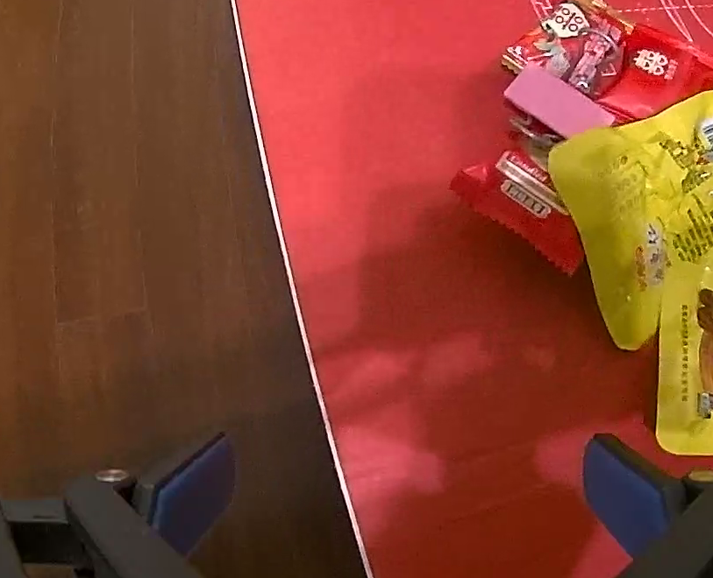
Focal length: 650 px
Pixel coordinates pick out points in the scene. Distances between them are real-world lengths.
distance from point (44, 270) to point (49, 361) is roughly 13.9 cm
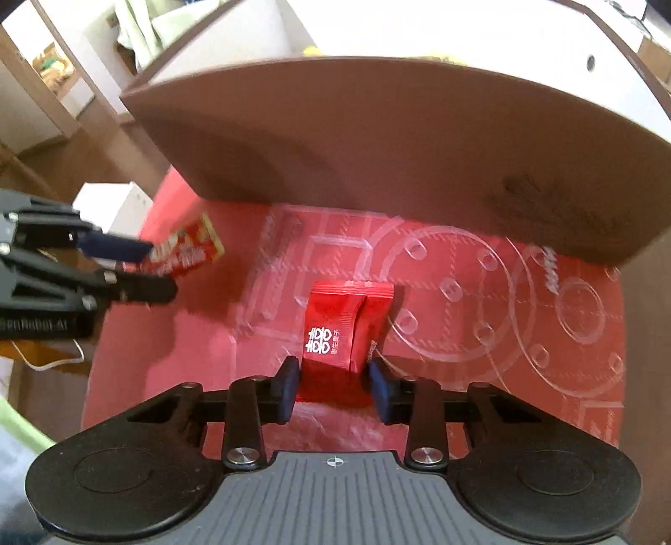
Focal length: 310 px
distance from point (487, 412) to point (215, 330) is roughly 15.2 cm
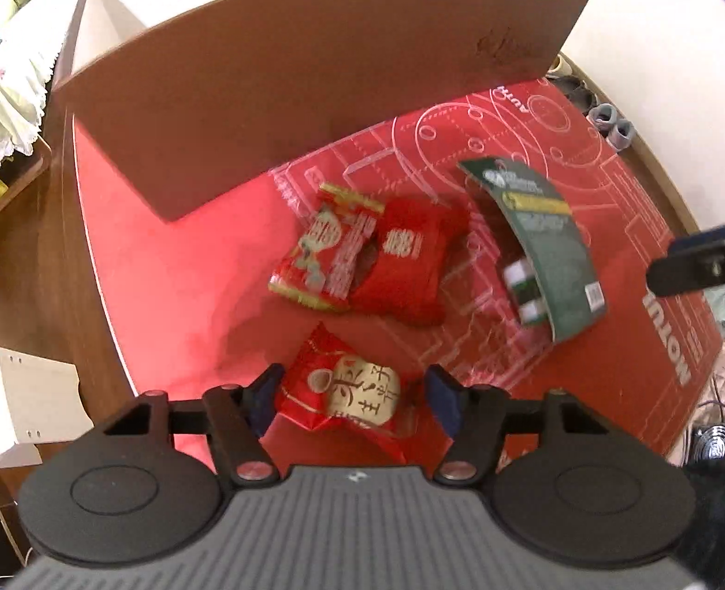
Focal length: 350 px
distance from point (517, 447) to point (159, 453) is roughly 16.8 cm
